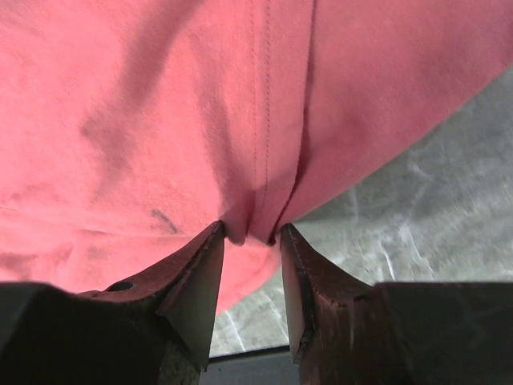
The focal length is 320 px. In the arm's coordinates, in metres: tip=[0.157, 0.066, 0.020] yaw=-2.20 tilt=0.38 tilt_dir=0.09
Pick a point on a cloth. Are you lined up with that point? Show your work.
Cloth: at (159, 118)
Going straight down, the gripper lands at: (254, 224)
Error right in the picture: about -0.044 m
Error up in the picture: about 0.048 m
Picture right, in the arm's axes = (cos(yaw), sin(yaw)) = (cos(-2.20), sin(-2.20)) = (-0.589, -0.808)
Picture up, in the arm's axes = (-sin(yaw), cos(yaw)) = (0.808, -0.589)
Move = error right * picture right + error up * picture up = -0.044 * (-0.589, -0.808) + 0.048 * (0.808, -0.589) = (0.065, 0.007) m
Target = tip + move = (0.157, 0.066) + (0.065, 0.007) = (0.222, 0.073) m
Distance to move = sqrt(0.065^2 + 0.007^2) = 0.065 m
Lined up (within 0.02 m)? 0.065 >= 0.02, so no
